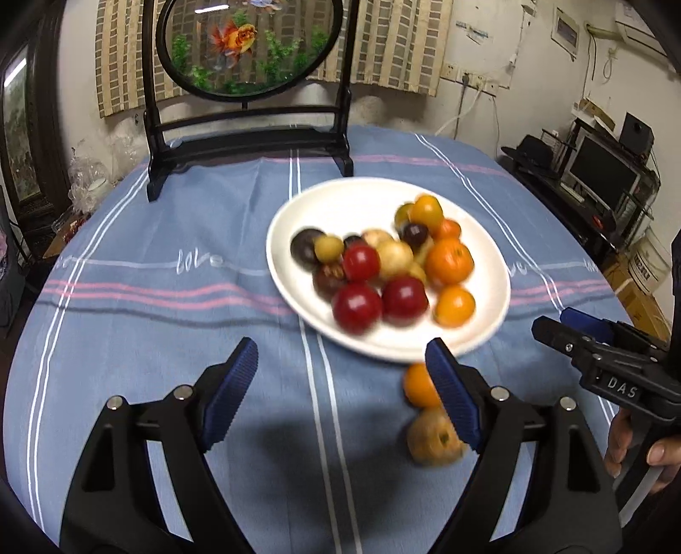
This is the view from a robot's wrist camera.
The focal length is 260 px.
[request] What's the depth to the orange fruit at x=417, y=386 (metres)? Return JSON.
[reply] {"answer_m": 0.163}
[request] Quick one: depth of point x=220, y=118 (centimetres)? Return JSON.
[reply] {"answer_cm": 35.4}
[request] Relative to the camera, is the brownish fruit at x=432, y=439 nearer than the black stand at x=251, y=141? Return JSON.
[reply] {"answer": true}
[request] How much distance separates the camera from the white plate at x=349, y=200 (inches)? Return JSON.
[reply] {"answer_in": 12.9}
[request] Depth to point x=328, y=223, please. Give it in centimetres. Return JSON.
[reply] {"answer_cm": 30.4}
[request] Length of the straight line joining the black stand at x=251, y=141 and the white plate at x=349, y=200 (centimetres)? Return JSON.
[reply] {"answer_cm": 22.8}
